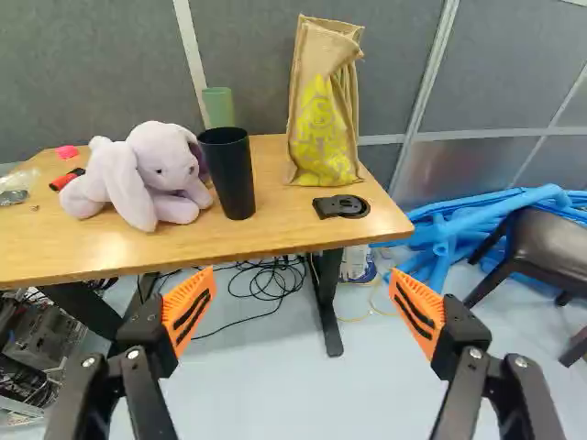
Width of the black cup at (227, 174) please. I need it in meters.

The black cup at (227, 174): about 0.073 m.

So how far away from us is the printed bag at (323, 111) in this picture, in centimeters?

Estimated at 42.6 cm.

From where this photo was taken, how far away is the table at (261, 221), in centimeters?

Approximately 46.9 cm.

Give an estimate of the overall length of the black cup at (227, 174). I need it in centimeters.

Maybe 17.8 cm.

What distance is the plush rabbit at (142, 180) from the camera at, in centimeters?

The plush rabbit at (142, 180) sits about 38.5 cm away.

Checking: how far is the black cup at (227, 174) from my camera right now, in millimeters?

385 mm or so.

